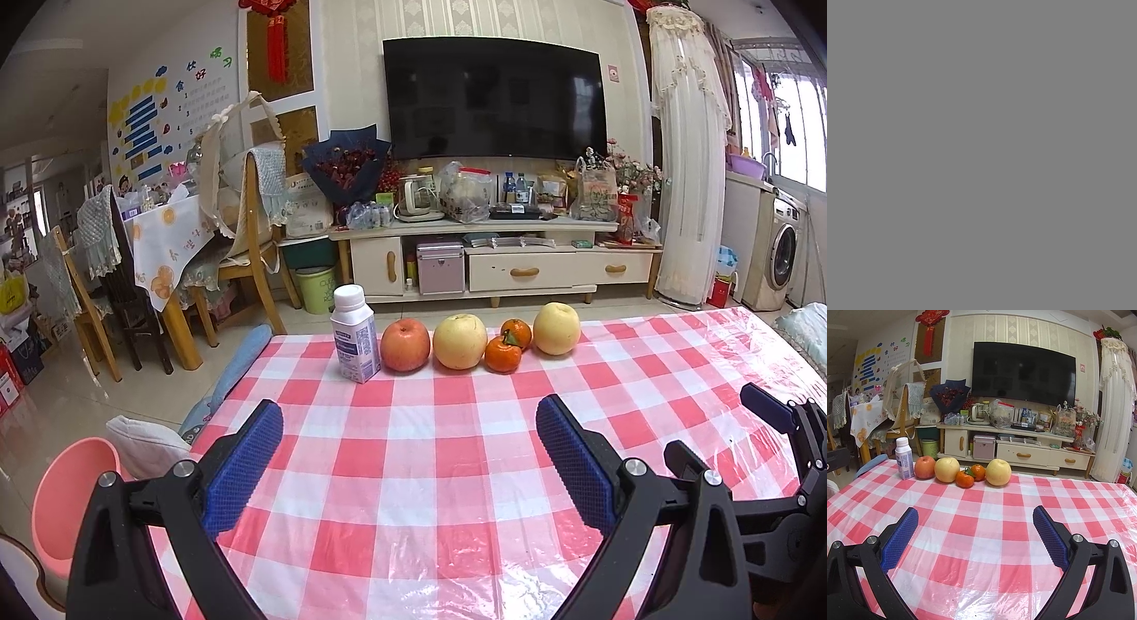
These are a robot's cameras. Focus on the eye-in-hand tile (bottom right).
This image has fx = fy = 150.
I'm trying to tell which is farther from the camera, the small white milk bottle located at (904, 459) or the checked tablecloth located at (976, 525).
small white milk bottle
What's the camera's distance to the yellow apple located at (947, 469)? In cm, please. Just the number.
42.3
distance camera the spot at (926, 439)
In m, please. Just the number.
1.617
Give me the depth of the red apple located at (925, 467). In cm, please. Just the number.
43.8
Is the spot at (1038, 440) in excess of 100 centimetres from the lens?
Yes.
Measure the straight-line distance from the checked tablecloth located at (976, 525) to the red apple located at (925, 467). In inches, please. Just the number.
9.8
